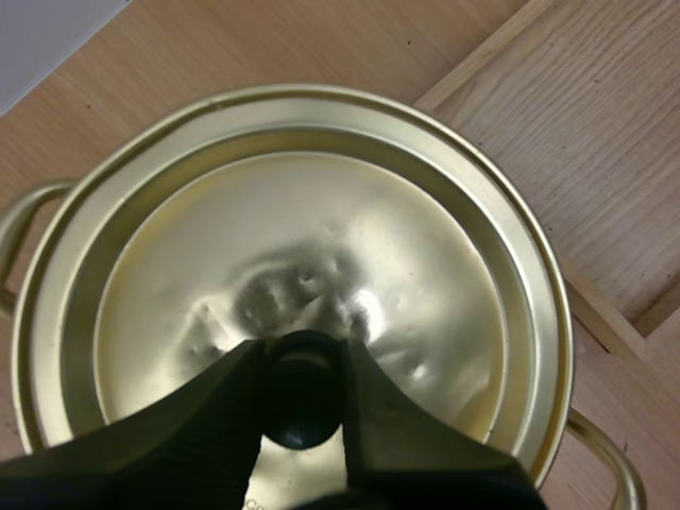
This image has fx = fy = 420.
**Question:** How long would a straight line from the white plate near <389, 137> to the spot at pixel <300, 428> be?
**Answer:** Not in frame

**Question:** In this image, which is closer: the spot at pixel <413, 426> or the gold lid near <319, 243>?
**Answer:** The spot at pixel <413, 426>

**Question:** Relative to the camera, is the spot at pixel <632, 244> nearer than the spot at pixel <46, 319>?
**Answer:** No

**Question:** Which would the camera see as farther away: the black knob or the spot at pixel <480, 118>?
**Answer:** The spot at pixel <480, 118>

